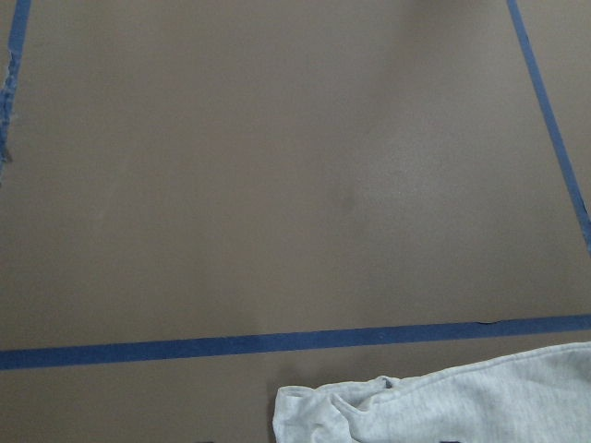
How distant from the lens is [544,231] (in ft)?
0.996

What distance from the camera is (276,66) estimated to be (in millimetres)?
321

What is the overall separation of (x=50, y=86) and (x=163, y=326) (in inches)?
7.13

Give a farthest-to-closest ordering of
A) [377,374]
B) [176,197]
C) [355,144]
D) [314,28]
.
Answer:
[314,28]
[355,144]
[176,197]
[377,374]

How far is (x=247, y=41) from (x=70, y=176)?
0.526 ft

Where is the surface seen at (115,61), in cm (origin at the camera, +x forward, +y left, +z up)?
(30.2, 12.7, 11.5)

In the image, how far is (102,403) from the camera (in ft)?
0.745

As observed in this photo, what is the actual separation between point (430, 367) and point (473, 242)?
0.091 metres

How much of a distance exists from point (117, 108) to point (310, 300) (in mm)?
182

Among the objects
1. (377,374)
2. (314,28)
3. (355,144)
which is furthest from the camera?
(314,28)

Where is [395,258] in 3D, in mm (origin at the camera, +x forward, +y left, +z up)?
(280, -65, -23)

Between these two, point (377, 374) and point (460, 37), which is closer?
point (377, 374)

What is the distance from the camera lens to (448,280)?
280mm

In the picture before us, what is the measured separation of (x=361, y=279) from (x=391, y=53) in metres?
0.187

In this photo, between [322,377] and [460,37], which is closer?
[322,377]

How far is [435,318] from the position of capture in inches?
10.61

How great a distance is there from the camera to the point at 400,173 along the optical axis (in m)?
0.303

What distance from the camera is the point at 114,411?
226 millimetres

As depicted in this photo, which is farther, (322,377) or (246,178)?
(246,178)

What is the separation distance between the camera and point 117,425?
0.736 feet

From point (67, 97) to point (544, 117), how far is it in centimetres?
35.4

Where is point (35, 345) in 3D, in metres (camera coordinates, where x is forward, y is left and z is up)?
(0.232, 0.141, -0.066)

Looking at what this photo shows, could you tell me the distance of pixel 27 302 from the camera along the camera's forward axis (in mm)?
239
